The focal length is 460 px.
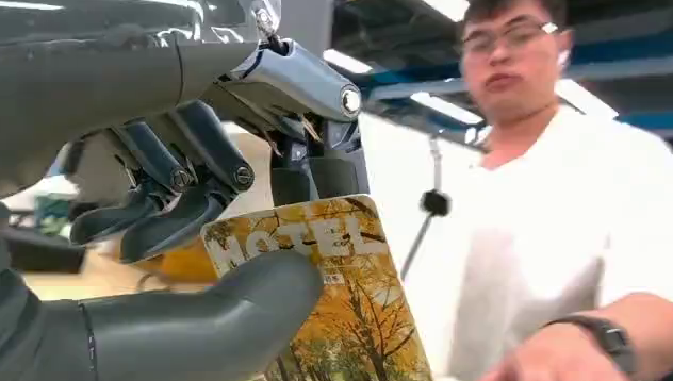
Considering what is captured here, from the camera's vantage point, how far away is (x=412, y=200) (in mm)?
434

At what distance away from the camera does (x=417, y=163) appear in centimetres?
43.4

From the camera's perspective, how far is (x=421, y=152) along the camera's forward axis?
0.434 m

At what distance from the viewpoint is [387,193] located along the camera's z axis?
0.415 m

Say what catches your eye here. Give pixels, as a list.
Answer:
- hotel card (343, 333)

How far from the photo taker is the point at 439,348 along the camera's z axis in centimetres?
48.4

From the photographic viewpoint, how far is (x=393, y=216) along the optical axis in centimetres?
42.2

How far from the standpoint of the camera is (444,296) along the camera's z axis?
1.585 feet

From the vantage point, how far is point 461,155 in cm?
47.9
